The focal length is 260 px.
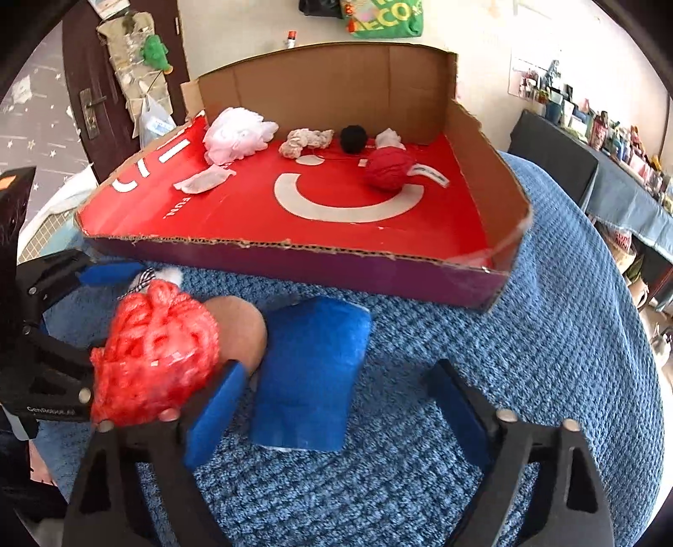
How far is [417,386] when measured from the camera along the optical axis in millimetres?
110

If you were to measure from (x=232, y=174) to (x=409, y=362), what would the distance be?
0.262 m

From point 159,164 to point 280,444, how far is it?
0.348 m

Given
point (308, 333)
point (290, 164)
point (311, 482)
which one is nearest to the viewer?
point (311, 482)

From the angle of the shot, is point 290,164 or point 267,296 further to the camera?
point 290,164

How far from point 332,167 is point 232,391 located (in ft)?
0.760

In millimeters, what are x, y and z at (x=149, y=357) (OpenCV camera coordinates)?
(-63, 22, 68)

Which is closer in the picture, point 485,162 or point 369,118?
point 485,162

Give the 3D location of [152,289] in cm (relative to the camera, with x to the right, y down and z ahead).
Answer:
(-7.4, -0.1, 8.5)

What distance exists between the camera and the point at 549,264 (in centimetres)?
15.5

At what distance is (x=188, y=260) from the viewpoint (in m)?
0.151

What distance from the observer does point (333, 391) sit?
0.100 meters

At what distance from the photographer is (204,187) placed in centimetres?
23.1

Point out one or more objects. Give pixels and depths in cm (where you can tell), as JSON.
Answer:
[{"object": "cardboard tray", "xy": [294, 256], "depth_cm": 11.5}, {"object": "white packet", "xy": [206, 180], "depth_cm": 24.0}, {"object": "red yarn ball", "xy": [387, 168], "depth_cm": 19.0}, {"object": "black pom", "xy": [353, 139], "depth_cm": 25.5}, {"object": "beige scrunchie", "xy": [304, 140], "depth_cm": 25.1}, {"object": "white mesh pouf", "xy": [236, 134]}]

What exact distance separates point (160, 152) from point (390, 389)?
370mm

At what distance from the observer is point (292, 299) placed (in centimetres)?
14.6

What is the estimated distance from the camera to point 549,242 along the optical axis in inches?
6.63

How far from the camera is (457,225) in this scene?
0.159 meters
